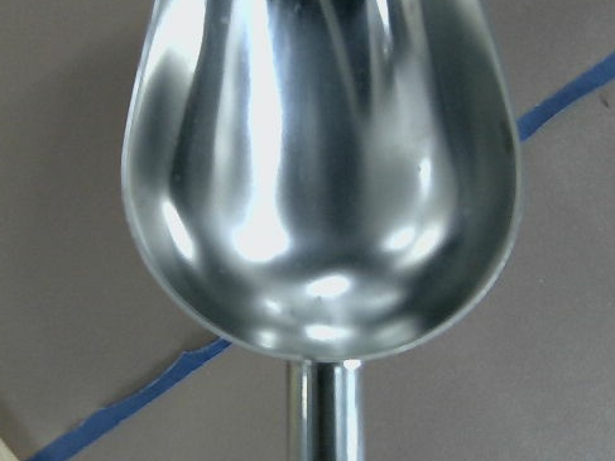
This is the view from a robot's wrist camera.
Let me know the depth of point <421, 150>.
A) 14.1 centimetres
B) 7.8 centimetres
C) 4.3 centimetres
D) 25.6 centimetres
=> A
depth of point <469, 138>
A) 14.6 centimetres
B) 8.6 centimetres
=> A
Say which is nearer to the lens: point <610, 115> or point <176, 183>.
A) point <610, 115>
B) point <176, 183>
=> B
depth from camera for point <224, 350>
A) 76.1 centimetres
B) 25.2 centimetres
C) 43.8 centimetres
=> B
